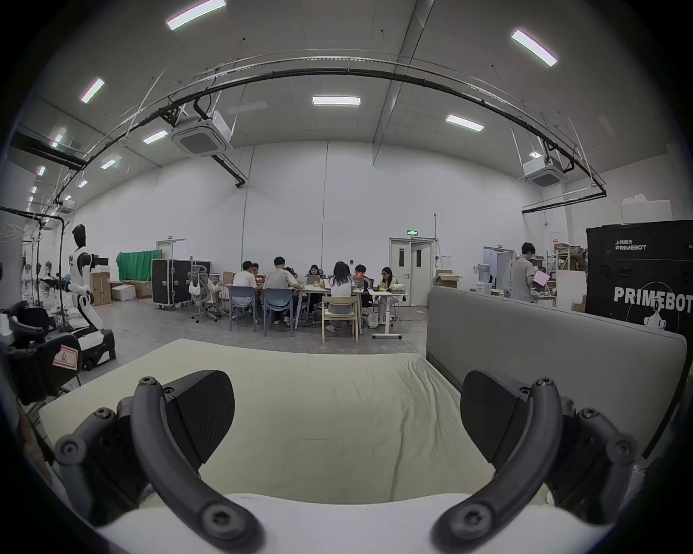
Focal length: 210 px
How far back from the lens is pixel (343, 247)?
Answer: 6.17 m.
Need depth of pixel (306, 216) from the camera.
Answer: 6.05 m.
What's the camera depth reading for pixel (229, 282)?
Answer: 4.14 m.
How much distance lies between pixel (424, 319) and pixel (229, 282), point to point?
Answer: 4.69 m.
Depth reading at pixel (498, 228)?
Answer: 6.62 m.
